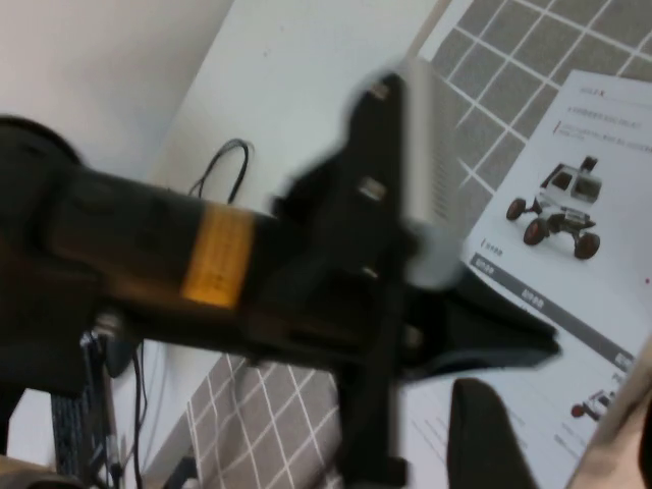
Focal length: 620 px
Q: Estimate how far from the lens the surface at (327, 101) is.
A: Around 0.690 m.
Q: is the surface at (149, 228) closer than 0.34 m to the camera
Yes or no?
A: Yes.
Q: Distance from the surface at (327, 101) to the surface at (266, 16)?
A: I get 0.318 m.
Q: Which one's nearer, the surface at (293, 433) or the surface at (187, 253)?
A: The surface at (187, 253) is nearer the lens.
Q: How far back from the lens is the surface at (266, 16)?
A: Somewhere near 0.931 m.
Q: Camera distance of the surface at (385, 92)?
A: The surface at (385, 92) sits about 0.205 m away.
